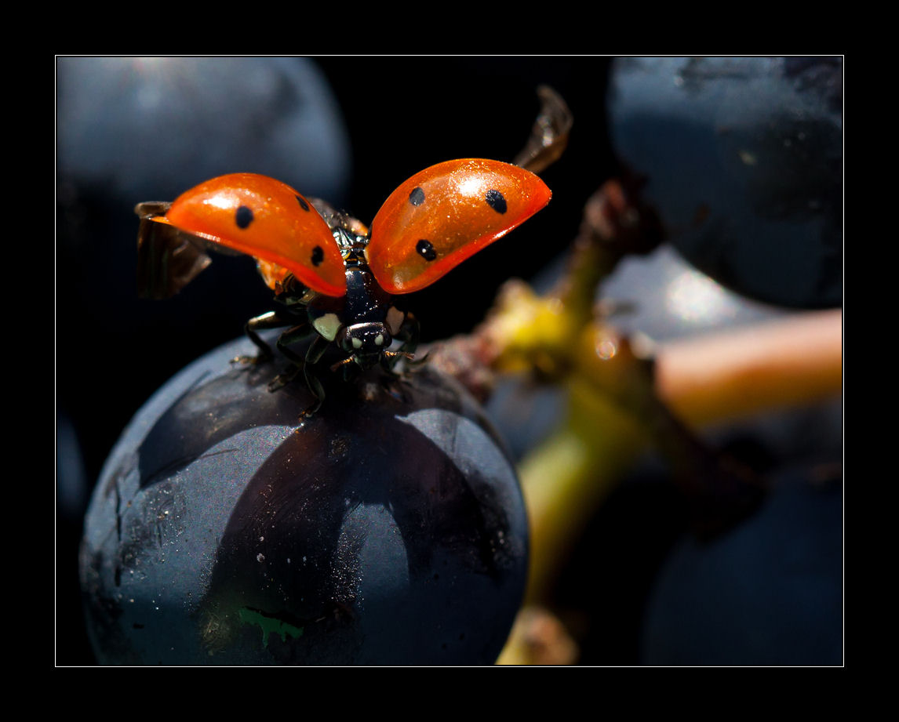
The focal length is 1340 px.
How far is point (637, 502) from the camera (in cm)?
6.2
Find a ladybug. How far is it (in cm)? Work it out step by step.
Pixel: (336, 252)
Opposite edges: (139, 273), (548, 201)
Apparent size = sqrt((548 - 139)**2 + (273 - 201)**2) = 415 px
True size ~ 1.2 cm
Depth = focal length * true size / apparent size = 1340 * 1.2 / 415 = 3.9 cm
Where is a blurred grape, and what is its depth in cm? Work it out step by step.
Pixel: (740, 167)
Opposite edges: (660, 57), (839, 302)
Apparent size = sqrt((839 - 660)**2 + (302 - 57)**2) = 303 px
True size ~ 1.1 cm
Depth = focal length * true size / apparent size = 1340 * 1.1 / 303 = 4.9 cm
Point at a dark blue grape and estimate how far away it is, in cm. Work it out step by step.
Pixel: (303, 525)
Opposite edges: (88, 529), (523, 522)
Apparent size = sqrt((523 - 88)**2 + (529 - 522)**2) = 435 px
True size ~ 1.3 cm
Depth = focal length * true size / apparent size = 1340 * 1.3 / 435 = 4.0 cm
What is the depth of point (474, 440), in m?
0.04
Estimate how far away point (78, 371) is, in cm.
5.5
